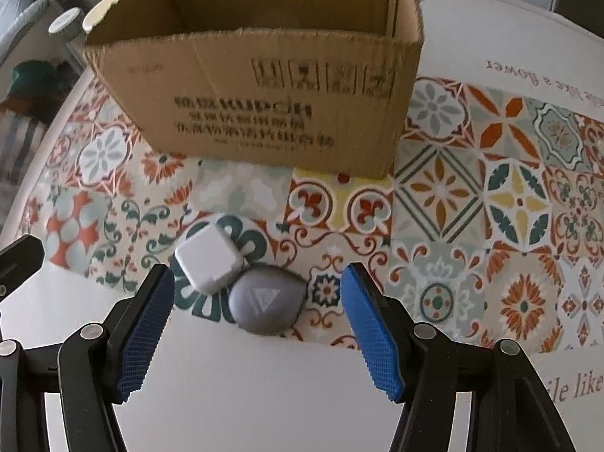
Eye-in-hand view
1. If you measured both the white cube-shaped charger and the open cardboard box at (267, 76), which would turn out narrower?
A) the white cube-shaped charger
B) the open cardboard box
A) the white cube-shaped charger
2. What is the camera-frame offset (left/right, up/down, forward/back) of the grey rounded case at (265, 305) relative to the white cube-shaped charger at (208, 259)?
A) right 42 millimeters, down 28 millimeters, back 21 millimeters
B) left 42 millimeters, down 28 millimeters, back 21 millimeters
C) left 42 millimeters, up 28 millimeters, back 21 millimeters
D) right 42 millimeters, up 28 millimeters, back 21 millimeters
A) right 42 millimeters, down 28 millimeters, back 21 millimeters
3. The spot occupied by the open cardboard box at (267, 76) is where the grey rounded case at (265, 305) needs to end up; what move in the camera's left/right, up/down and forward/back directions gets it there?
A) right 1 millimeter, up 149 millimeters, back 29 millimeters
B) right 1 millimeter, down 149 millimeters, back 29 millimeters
A) right 1 millimeter, up 149 millimeters, back 29 millimeters
